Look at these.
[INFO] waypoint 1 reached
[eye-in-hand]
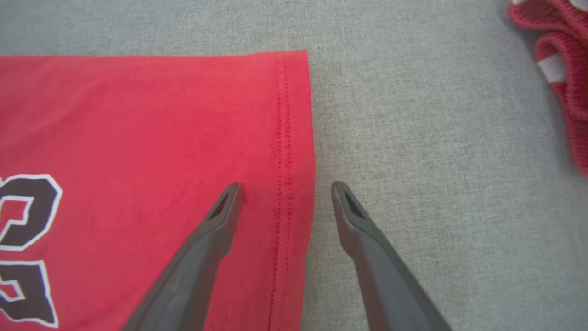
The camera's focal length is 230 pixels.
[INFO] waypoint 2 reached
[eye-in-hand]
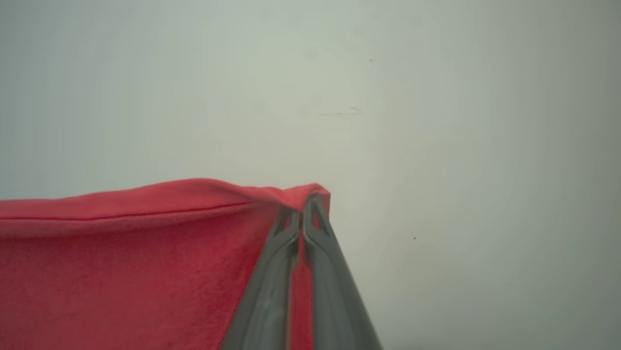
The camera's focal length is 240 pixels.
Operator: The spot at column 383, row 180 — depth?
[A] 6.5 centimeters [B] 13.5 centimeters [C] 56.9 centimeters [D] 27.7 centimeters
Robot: [C] 56.9 centimeters
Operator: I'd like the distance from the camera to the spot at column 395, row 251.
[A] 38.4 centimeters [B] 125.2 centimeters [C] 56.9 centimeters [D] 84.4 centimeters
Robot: [C] 56.9 centimeters
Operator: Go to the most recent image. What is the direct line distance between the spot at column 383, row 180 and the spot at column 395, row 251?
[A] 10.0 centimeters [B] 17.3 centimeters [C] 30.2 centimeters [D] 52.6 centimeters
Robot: [B] 17.3 centimeters
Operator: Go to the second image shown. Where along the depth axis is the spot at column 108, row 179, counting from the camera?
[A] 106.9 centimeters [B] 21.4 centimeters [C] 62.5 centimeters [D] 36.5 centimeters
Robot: [C] 62.5 centimeters
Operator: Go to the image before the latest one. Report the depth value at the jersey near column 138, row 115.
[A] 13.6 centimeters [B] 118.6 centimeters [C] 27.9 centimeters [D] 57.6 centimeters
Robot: [A] 13.6 centimeters
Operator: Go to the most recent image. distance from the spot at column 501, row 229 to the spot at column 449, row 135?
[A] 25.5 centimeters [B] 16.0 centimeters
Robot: [A] 25.5 centimeters
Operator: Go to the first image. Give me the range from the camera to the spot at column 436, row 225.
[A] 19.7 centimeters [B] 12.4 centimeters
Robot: [B] 12.4 centimeters
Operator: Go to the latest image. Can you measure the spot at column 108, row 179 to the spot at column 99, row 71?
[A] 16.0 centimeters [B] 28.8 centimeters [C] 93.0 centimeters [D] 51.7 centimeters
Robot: [B] 28.8 centimeters
